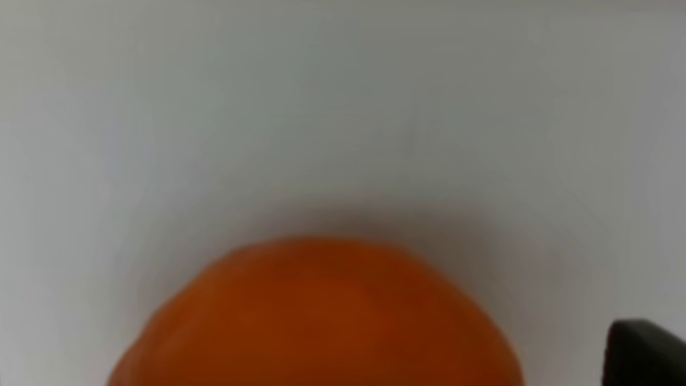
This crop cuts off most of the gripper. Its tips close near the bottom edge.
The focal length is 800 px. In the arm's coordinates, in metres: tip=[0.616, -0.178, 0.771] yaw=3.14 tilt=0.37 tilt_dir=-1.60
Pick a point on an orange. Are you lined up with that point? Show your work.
Orange: pixel (313, 374)
Going straight down, the gripper lands at: (302, 372)
Error right in the picture ≈ 0.002 m
Error up in the picture ≈ 0.000 m
Picture right, in the arm's axes = (cos(yaw), sin(yaw)) = (cos(3.14), sin(3.14)) = (-1.000, 0.002)
Picture up, in the arm's axes = (-sin(yaw), cos(yaw)) = (-0.002, -1.000)
Move = error right * picture right + error up * picture up = 0.002 * (-1.000, 0.002) + 0.000 * (-0.002, -1.000) = (-0.002, 0.000) m
New position = tip + move = (0.616, -0.178) + (-0.002, 0.000) = (0.614, -0.178) m
Length of the move = sqrt((-0.002)^2 + 0.000^2) = 0.002 m
Lined up (within 0.02 m)? 0.002 < 0.02, so yes
